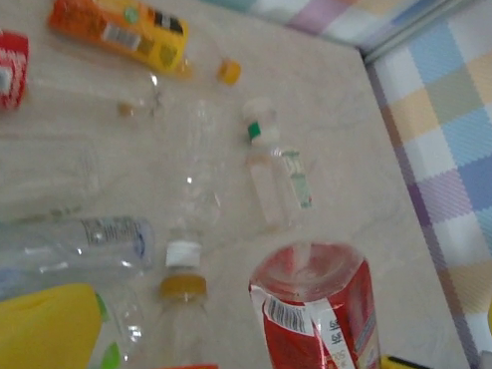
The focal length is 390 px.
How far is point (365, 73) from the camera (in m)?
0.793
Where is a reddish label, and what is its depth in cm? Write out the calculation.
Position in the image: (2, 50)
Edge pixels: (2, 30), (2, 108)
Size in pixels = 108 - 30 = 78 px
Real size ≈ 5.9 cm
Distance = focal length × real size / size in pixels = 390 × 5.9 / 78 = 29.5 cm
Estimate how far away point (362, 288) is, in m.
0.232
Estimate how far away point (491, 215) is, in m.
0.698
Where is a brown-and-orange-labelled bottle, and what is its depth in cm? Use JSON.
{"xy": [186, 316], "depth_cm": 36.7}
